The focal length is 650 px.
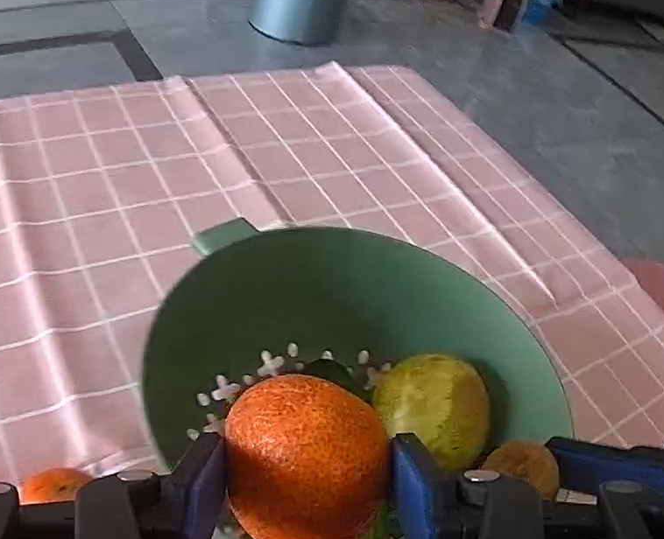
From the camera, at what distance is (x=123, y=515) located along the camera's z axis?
8.7 centimetres

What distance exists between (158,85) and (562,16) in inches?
96.35

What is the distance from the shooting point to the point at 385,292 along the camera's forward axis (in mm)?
354

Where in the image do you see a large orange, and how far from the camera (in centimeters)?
[304, 465], 12.7 centimeters

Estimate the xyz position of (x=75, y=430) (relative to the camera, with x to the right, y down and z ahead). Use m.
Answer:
(-0.127, 0.079, 0.299)

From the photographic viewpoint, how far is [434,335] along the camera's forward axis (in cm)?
35.4

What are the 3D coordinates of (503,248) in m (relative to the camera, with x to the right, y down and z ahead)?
(0.134, -0.017, 0.498)

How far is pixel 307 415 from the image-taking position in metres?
0.13

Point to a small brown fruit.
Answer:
[523,467]

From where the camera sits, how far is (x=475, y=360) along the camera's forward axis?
1.120 ft

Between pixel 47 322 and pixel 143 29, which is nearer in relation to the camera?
pixel 47 322

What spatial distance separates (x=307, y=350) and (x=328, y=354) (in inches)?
0.49

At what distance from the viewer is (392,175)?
533 millimetres

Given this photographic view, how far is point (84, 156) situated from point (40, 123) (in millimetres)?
57

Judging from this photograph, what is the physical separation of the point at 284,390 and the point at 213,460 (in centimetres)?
2.4

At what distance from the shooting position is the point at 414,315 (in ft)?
1.17

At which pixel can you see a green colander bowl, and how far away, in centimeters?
(173, 339), 27.9 centimeters

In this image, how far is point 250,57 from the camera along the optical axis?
150.0cm

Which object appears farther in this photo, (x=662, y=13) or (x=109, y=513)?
(x=662, y=13)

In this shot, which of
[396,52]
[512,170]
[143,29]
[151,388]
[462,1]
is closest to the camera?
[151,388]

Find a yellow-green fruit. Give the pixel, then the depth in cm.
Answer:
(435, 409), 29.7 cm
